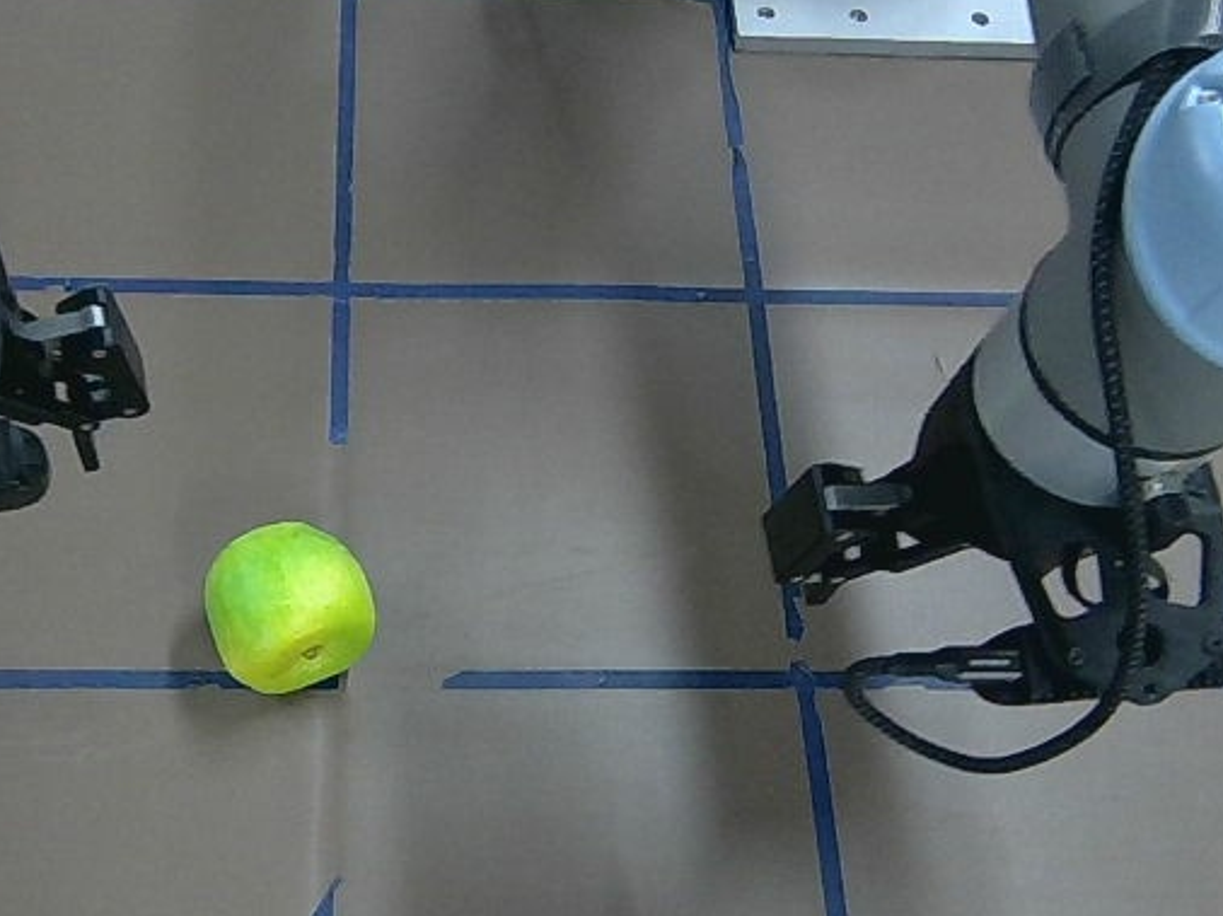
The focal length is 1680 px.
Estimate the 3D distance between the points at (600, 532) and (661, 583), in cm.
4.2
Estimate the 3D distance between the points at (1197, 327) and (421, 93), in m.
0.681
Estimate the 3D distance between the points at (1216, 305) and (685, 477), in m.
0.515
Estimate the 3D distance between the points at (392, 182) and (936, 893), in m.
0.500
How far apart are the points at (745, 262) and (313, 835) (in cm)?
41.9
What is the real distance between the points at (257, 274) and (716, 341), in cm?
26.8
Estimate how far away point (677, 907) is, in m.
0.803
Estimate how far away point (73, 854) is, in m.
0.803
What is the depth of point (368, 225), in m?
0.992
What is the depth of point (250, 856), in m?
0.807
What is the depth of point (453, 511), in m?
0.903
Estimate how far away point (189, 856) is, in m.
0.801
